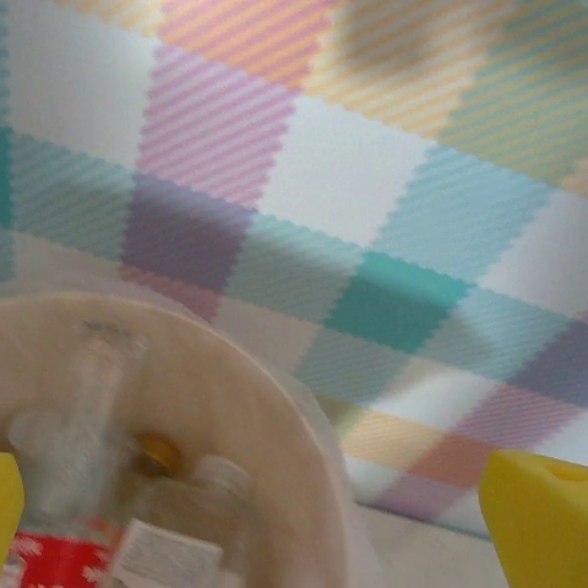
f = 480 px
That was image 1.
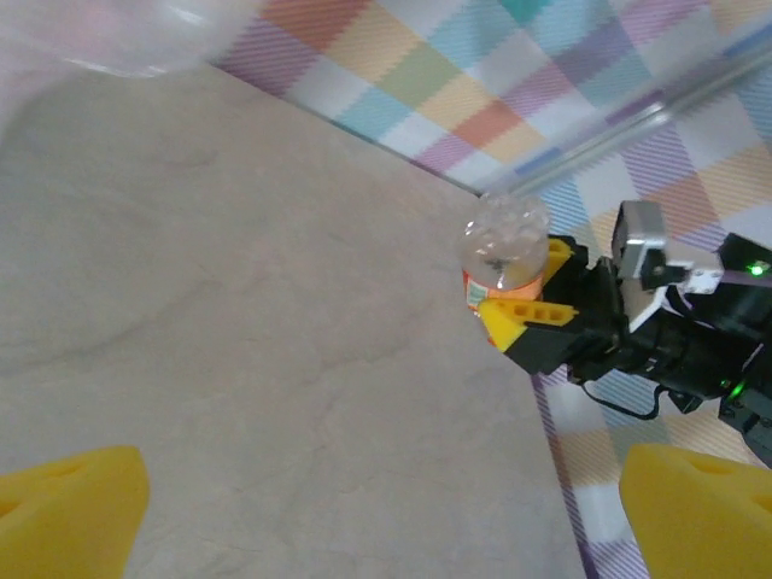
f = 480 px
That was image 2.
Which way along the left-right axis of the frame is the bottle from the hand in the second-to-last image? Left
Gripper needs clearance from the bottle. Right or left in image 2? Left
